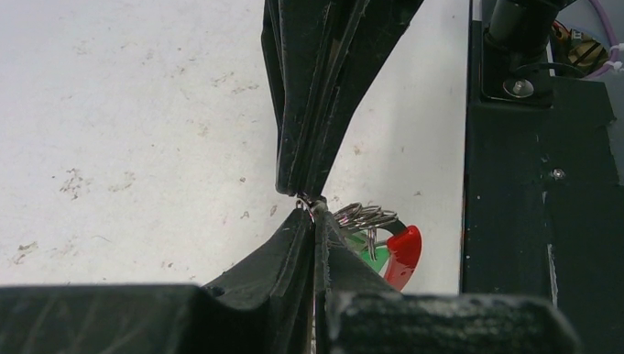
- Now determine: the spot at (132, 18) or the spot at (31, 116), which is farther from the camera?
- the spot at (132, 18)
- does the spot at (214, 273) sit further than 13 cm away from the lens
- yes
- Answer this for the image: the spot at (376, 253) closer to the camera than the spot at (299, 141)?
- no
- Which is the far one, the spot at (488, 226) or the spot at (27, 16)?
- the spot at (27, 16)
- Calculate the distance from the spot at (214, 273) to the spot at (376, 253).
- 16.6 cm
